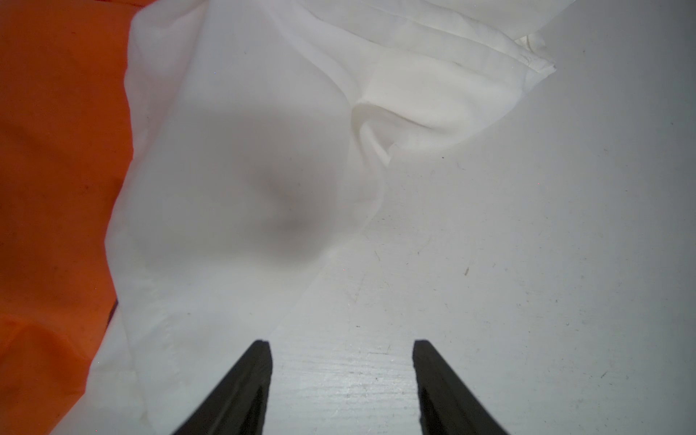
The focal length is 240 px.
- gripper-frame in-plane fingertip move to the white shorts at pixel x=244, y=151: left: 5.8 cm / up: 5.5 cm
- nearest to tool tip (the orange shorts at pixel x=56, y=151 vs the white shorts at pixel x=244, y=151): the white shorts
